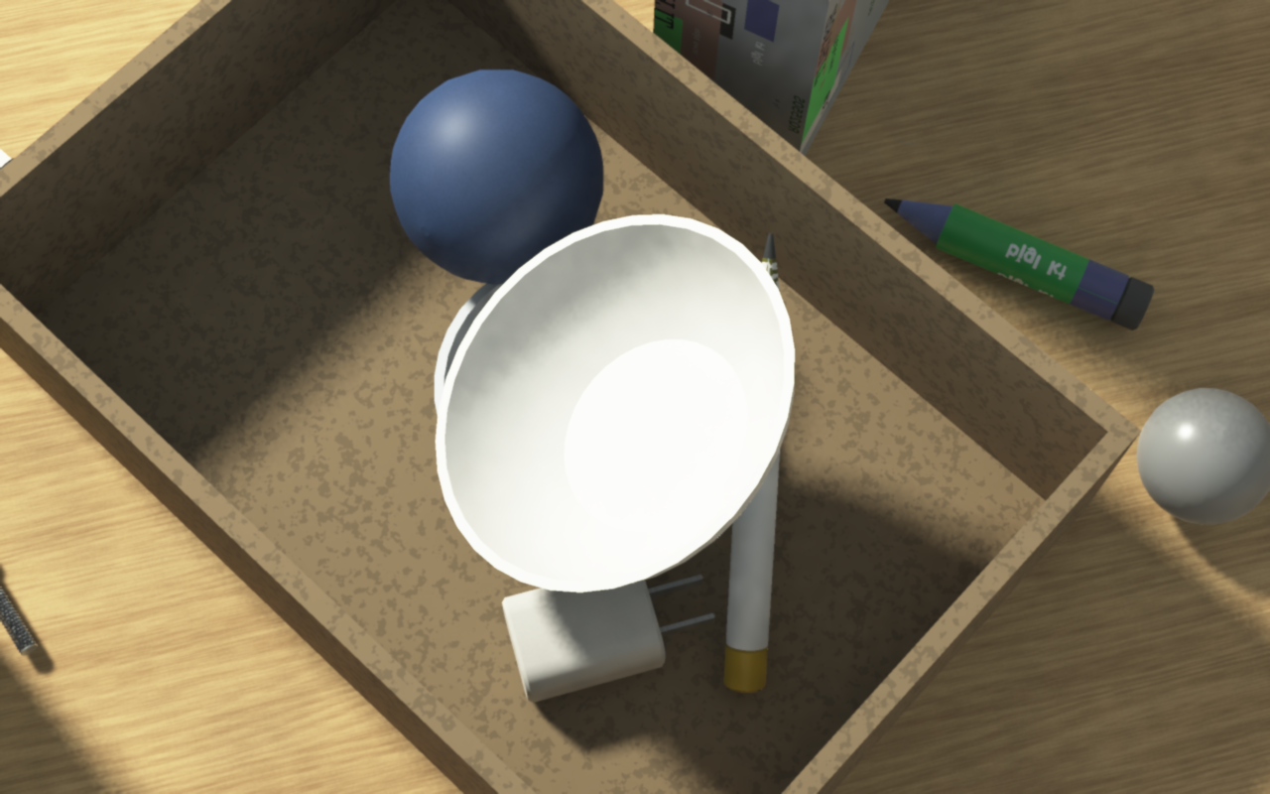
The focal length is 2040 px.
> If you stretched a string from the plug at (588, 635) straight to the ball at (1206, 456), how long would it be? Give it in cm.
19.5 cm
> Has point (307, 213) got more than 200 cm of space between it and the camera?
nope
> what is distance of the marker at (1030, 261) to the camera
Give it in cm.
67.0 cm
